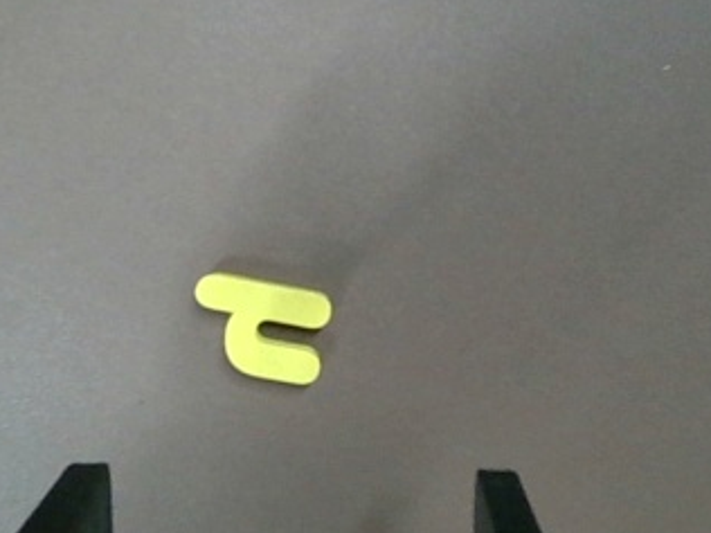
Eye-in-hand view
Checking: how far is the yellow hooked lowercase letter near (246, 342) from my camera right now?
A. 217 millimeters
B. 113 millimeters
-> A
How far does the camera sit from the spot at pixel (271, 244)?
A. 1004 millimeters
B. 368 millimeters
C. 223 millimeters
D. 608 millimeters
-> C
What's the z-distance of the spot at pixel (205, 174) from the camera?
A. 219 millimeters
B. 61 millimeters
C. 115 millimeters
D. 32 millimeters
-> A
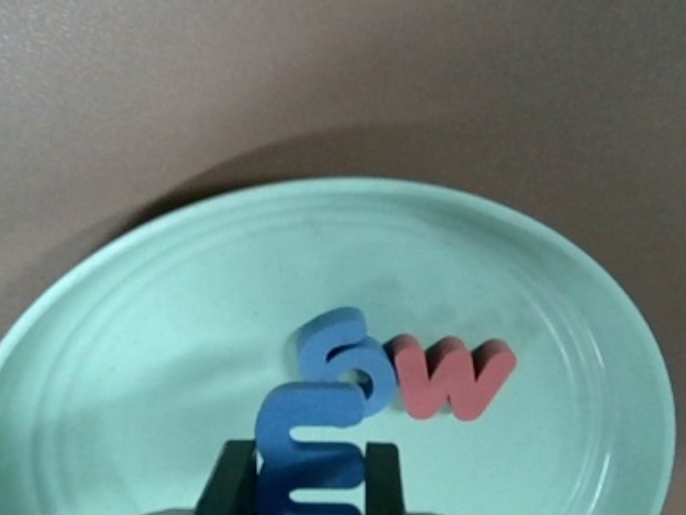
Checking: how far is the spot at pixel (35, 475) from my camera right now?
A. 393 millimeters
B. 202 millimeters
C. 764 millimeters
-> B
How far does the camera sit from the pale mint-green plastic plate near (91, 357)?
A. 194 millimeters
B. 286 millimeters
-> A
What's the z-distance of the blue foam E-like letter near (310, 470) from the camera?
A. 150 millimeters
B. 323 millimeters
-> A
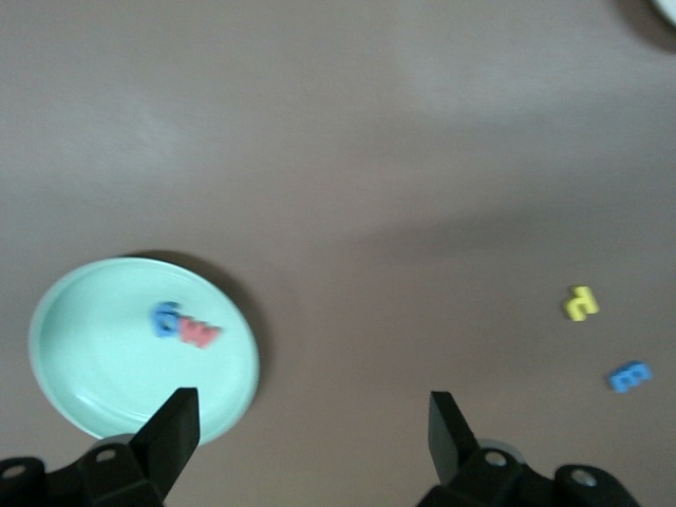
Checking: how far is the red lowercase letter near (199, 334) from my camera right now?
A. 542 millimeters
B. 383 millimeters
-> B
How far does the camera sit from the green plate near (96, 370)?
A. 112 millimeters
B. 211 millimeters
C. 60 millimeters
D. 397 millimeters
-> D
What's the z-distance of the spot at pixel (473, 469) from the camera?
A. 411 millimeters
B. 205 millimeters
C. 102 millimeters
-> C
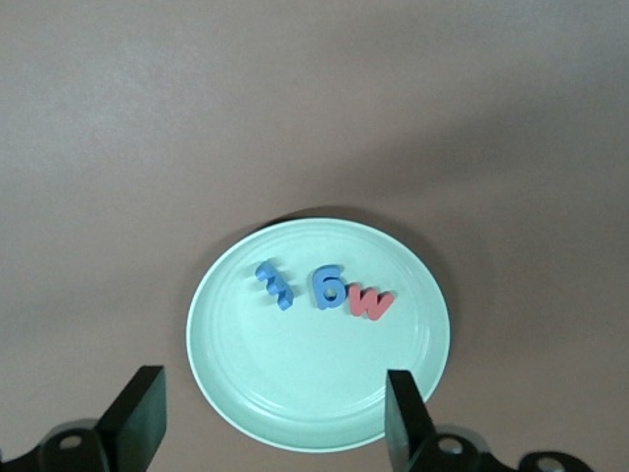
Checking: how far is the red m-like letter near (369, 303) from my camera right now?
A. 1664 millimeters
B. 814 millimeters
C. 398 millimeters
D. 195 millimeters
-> C
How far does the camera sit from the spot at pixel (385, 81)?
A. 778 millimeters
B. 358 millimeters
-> B
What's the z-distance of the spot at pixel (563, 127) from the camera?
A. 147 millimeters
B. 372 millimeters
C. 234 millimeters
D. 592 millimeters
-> B
